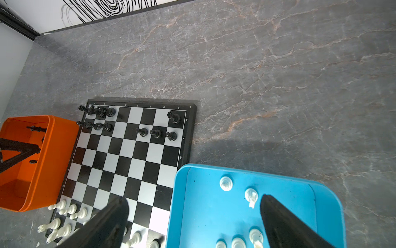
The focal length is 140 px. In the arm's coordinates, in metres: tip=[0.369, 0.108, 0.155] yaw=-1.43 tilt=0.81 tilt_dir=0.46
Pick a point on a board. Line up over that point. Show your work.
Board: pixel (128, 168)
Going straight down, the gripper lands at: (218, 183)
Offset right in the picture ≈ -0.167 m
Offset up in the picture ≈ 0.023 m
Picture right, in the arm's axes = (cos(yaw), sin(yaw)) = (cos(-1.43), sin(-1.43)) = (0.140, -0.990)
Picture up, in the arm's axes = (-sin(yaw), cos(yaw)) = (0.990, 0.140)
Move = offset right × picture right + offset up × picture up = -0.167 × (0.140, -0.990) + 0.023 × (0.990, 0.140) = (-0.001, 0.169) m
New position = tip + move = (0.369, 0.108) + (-0.001, 0.169) = (0.368, 0.277) m
Length of the move = √((-0.001)² + 0.169²) = 0.169 m
Lined up already (within 0.02 m)? 0.169 ≥ 0.02, so no
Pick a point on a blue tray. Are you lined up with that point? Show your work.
Blue tray: pixel (325, 203)
Going straight down, the gripper lands at: (218, 183)
Offset right in the picture ≈ 0.125 m
Offset up in the picture ≈ -0.016 m
Picture right, in the arm's axes = (cos(yaw), sin(yaw)) = (cos(-1.43), sin(-1.43)) = (0.140, -0.990)
Picture up, in the arm's axes = (-sin(yaw), cos(yaw)) = (0.990, 0.140)
Move = offset right × picture right + offset up × picture up = 0.125 × (0.140, -0.990) + (-0.016) × (0.990, 0.140) = (0.002, -0.126) m
New position = tip + move = (0.369, 0.108) + (0.002, -0.126) = (0.371, -0.018) m
Length of the move = √(0.002² + (-0.126)²) = 0.126 m
Lined up (within 0.02 m)? 0.126 ≥ 0.02, so no
